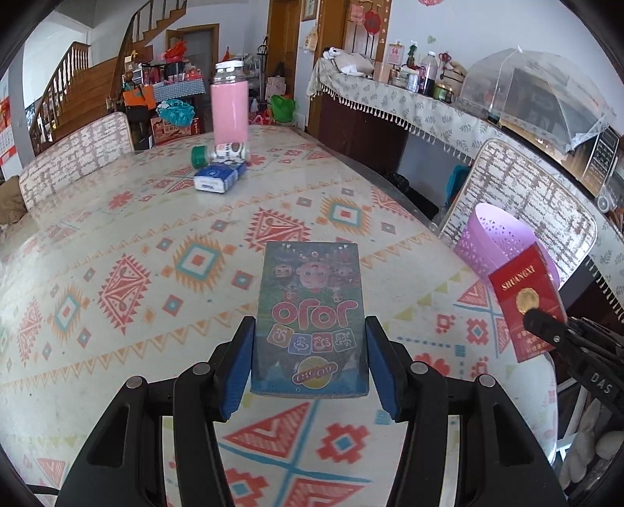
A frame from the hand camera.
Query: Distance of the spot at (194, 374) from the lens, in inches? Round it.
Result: 3 inches
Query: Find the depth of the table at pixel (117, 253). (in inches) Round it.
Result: 9 inches
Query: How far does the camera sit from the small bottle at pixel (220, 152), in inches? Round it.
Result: 14 inches
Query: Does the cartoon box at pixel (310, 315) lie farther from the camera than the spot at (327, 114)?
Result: No
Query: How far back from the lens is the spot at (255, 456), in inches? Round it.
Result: 5 inches
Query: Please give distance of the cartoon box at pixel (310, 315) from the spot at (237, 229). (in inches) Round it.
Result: 7 inches
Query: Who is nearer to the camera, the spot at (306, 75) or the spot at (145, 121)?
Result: The spot at (145, 121)
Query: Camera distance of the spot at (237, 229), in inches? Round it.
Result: 11 inches
